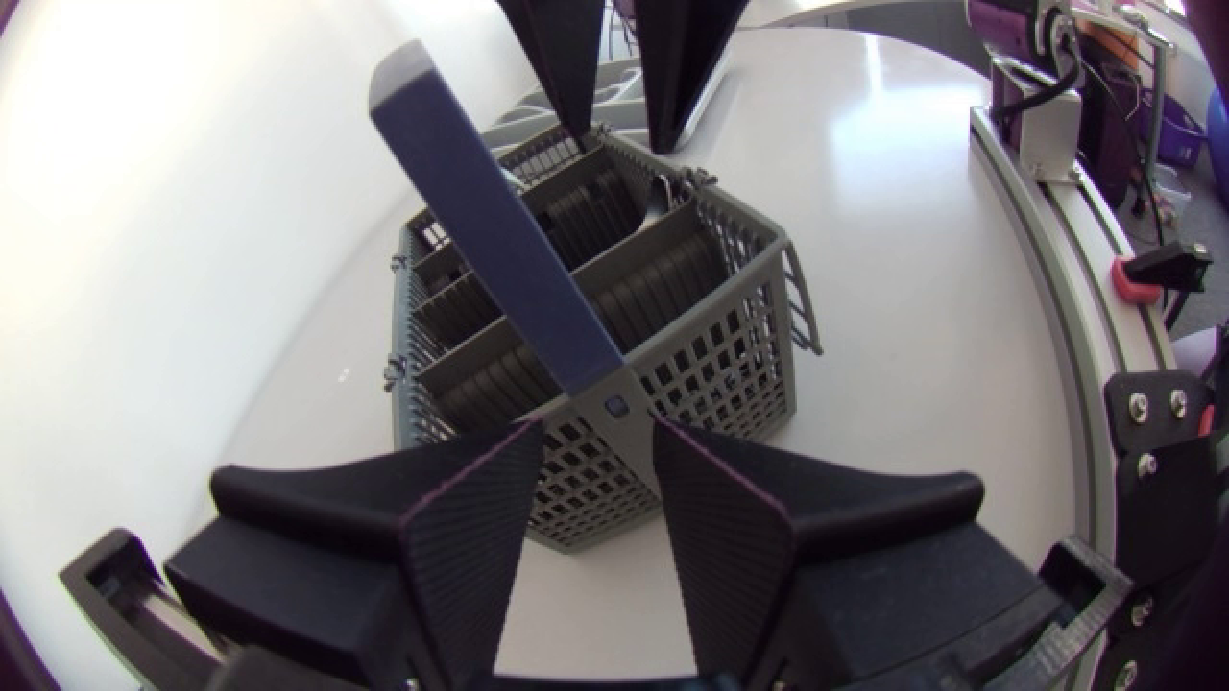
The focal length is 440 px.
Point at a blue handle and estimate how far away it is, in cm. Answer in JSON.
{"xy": [429, 133], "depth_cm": 7.4}
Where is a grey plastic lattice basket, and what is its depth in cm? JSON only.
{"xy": [688, 281], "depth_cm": 18.1}
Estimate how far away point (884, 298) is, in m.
0.22
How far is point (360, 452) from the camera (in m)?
0.33
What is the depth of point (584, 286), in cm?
17.4
